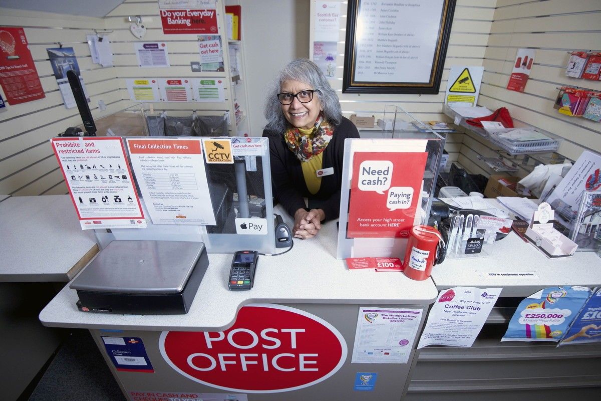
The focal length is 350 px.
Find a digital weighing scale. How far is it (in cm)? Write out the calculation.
Position in the image: (142, 277)
Edge pixels: (70, 287), (207, 265)
Size in the image = √((207 - 70)² + (287 - 265)²) = 139 px
Physical size ≈ 36.9 cm
Depth = focal length × physical size / size in the image = 350 × 36.9 / 139 = 92.9 cm
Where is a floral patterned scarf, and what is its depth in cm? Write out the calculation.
Position in the image: (308, 142)
Edge pixels: (289, 148), (333, 129)
Size in the image = √((333 - 289)² + (148 - 129)²) = 48 px
Physical size ≈ 19.1 cm
Depth = focal length × physical size / size in the image = 350 × 19.1 / 48 = 139.3 cm
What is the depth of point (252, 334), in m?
1.09
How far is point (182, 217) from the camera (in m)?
1.06
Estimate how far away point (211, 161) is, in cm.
97.3
